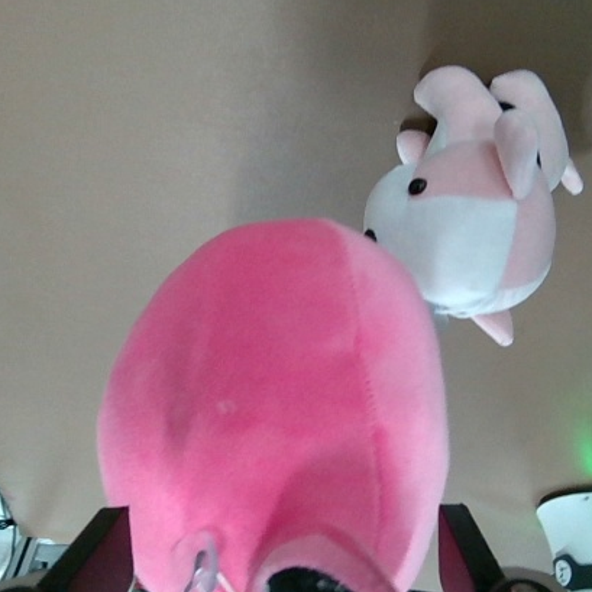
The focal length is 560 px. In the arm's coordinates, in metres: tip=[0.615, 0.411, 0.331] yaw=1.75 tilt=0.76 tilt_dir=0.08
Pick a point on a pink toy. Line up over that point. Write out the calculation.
Pink toy: pixel (275, 420)
Going straight down, the gripper lands at: (346, 28)
Offset right in the picture ≈ -0.004 m
Offset up in the picture ≈ 0.022 m (measured parallel to the ground, though from here the point appears below the landing spot)
Picture right, in the arm's axes = (cos(yaw), sin(yaw)) = (cos(1.75), sin(1.75)) = (-0.178, 0.984)
Picture up, in the arm's axes = (-sin(yaw), cos(yaw)) = (-0.984, -0.178)
Move = offset right × picture right + offset up × picture up = -0.004 × (-0.178, 0.984) + 0.022 × (-0.984, -0.178) = (-0.021, -0.008) m
New position = tip + move = (0.615, 0.411) + (-0.021, -0.008) = (0.594, 0.403) m
Length of the move = √((-0.021)² + (-0.008)²) = 0.022 m
Already lined up (within 0.02 m)? 0.022 ≥ 0.02, so no
